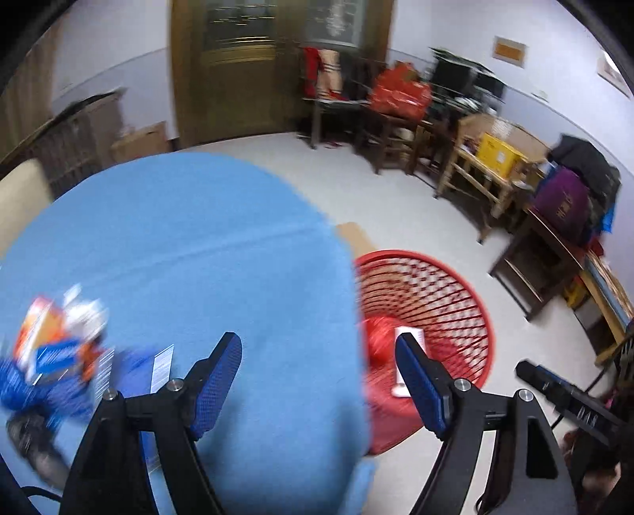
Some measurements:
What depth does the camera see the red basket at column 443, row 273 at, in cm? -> About 34.3 cm
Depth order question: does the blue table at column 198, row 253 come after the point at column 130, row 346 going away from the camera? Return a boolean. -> True
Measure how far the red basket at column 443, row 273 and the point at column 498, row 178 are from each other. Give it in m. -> About 1.282 m
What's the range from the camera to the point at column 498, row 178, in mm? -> About 1070 mm
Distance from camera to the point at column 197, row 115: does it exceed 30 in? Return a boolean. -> True
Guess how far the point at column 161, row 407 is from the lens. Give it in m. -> About 0.057 m
